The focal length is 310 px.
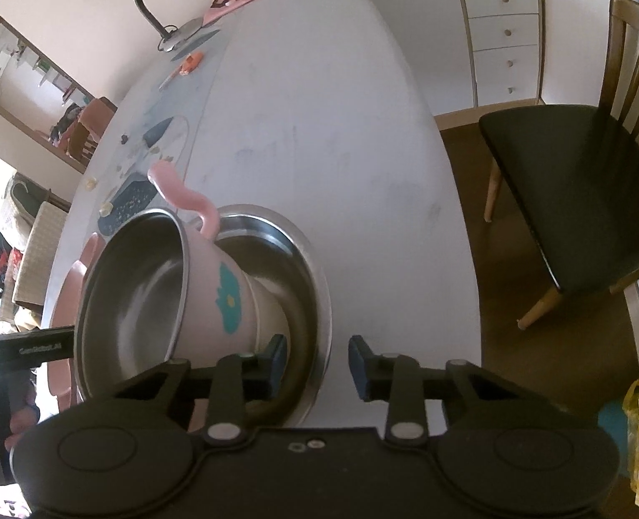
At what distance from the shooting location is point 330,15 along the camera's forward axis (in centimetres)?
42.6

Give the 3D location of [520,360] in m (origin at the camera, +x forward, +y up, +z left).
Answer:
(0.730, -0.288, -0.586)

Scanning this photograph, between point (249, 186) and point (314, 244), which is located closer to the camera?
point (314, 244)

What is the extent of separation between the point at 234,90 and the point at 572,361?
1.076m

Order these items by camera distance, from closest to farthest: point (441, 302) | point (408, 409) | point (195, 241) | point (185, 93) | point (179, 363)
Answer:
point (408, 409)
point (179, 363)
point (195, 241)
point (441, 302)
point (185, 93)

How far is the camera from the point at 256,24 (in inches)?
21.43

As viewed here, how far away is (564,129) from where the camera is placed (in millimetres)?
485

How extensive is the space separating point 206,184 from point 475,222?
89.1 centimetres

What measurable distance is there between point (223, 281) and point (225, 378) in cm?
5.6

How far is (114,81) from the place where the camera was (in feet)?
3.466

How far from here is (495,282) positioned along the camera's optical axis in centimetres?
84.9

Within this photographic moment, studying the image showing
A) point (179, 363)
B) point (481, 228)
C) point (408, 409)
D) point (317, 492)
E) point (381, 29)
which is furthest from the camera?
point (481, 228)

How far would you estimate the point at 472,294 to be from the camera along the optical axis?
0.186 meters

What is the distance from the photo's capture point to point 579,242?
0.407 meters

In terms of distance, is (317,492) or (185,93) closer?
(317,492)

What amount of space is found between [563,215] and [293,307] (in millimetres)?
541

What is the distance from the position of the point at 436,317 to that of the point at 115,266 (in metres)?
0.208

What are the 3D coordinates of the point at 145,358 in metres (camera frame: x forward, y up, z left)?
(0.158, -0.059, 0.105)

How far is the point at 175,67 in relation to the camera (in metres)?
0.650

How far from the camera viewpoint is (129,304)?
0.169m

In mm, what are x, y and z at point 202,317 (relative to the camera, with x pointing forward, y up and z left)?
(109, -21, 44)

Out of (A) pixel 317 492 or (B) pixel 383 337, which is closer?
(A) pixel 317 492

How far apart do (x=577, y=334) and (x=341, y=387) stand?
2.996 ft
